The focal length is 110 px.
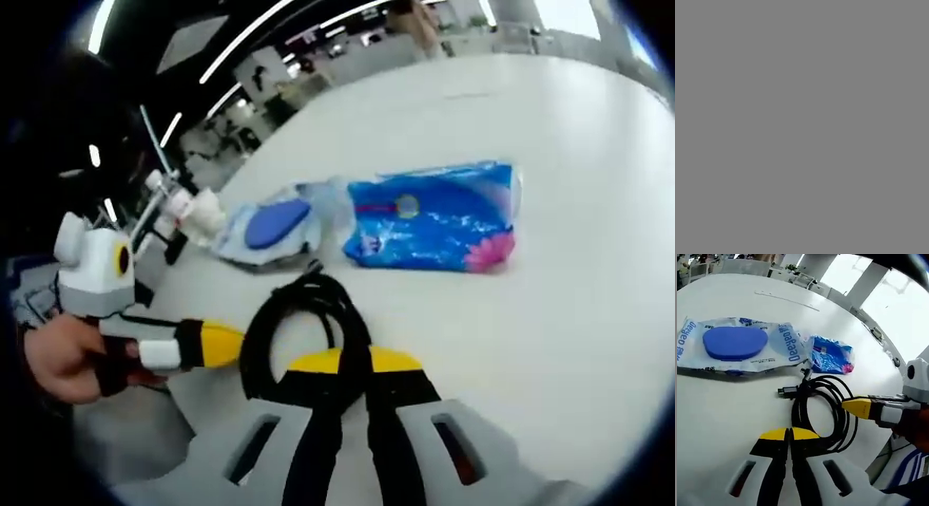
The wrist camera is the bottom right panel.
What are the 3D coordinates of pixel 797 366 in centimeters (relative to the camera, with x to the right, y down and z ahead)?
(-0.9, -2.2, 18.1)

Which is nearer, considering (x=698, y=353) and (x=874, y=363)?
(x=698, y=353)

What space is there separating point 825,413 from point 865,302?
3.117m

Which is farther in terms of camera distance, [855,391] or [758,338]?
[855,391]

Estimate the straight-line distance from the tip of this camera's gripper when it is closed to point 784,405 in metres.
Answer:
0.022

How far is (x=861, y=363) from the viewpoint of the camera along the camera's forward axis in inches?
13.38

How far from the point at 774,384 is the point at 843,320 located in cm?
61.9

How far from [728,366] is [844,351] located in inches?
9.57

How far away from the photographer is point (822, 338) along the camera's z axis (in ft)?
0.724

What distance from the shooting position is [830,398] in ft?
0.573

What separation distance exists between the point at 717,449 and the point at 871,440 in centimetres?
27.5

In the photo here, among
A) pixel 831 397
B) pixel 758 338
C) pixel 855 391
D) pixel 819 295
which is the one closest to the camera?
pixel 758 338

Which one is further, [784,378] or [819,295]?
[819,295]

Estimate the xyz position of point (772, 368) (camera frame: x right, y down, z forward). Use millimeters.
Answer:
(-39, -15, 138)

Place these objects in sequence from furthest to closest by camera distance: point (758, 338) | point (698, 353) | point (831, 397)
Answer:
point (831, 397)
point (758, 338)
point (698, 353)

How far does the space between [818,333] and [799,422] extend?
24.8 cm

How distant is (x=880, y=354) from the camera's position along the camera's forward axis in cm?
71.0

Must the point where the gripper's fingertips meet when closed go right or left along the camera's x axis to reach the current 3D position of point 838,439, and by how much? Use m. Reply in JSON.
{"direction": "right", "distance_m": 0.072}

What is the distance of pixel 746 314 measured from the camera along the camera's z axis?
197 millimetres

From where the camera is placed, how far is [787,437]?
0.091 m

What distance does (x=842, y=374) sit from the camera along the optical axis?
24.0 cm

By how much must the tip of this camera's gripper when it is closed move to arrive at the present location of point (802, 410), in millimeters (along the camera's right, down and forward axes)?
(17, -13, 8)

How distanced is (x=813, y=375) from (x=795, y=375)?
3.6cm

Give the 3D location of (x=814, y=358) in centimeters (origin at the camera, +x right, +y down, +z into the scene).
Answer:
(2.1, -3.8, 19.9)

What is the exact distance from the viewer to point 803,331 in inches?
10.10

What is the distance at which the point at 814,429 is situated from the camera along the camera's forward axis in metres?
0.139

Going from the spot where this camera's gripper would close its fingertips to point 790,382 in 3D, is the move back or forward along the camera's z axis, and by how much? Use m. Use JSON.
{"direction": "forward", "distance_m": 0.036}
